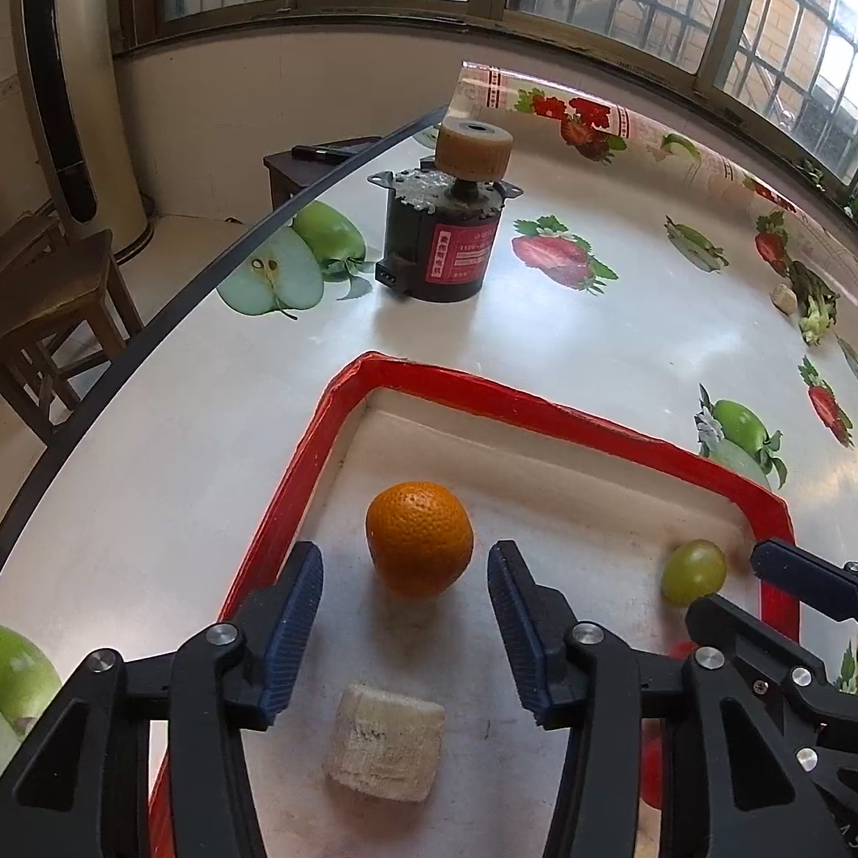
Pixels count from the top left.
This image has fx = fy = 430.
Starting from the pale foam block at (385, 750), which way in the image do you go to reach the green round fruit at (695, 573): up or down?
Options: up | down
up
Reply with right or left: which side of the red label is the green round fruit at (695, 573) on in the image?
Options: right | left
right
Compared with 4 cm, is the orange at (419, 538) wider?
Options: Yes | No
No
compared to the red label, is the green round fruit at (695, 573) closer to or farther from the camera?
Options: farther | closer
closer
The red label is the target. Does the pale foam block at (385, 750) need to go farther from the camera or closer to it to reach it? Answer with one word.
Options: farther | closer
farther
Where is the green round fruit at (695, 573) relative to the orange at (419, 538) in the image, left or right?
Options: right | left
right
